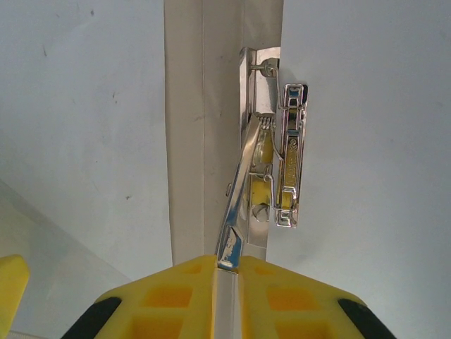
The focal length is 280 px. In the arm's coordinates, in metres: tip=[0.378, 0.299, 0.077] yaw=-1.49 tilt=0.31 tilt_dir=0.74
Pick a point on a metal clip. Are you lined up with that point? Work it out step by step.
Metal clip: pixel (279, 155)
Going straight down, the gripper lands at: (229, 267)
Error right in the picture ≈ 0.014 m
Error up in the picture ≈ 0.030 m
Picture right, in the arm's axes = (cos(yaw), sin(yaw)) = (cos(-1.49), sin(-1.49)) = (0.081, -0.997)
Picture up, in the arm's axes = (-sin(yaw), cos(yaw)) = (0.997, 0.081)
Move = error right × picture right + error up × picture up = 0.014 × (0.081, -0.997) + 0.030 × (0.997, 0.081) = (0.031, -0.012) m
New position = tip + move = (0.378, 0.299) + (0.031, -0.012) = (0.409, 0.287) m
Distance to move = √(0.031² + (-0.012)²) = 0.033 m
Lined up (within 0.02 m)? 0.033 ≥ 0.02, so no
